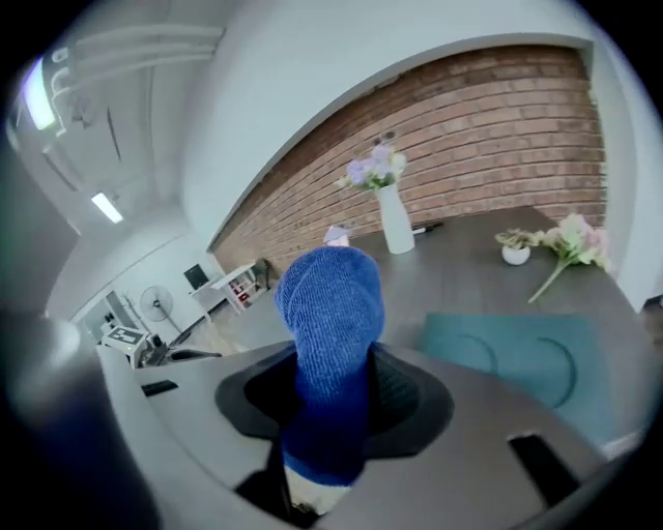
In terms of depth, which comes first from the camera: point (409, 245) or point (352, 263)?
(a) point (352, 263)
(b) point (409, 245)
a
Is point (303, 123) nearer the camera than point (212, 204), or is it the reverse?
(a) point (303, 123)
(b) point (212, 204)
a
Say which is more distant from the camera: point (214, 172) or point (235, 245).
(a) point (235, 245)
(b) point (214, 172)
a
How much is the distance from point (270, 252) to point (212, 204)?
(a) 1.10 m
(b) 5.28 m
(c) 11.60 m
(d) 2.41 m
a
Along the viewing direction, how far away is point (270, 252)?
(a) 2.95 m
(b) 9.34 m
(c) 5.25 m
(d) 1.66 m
d
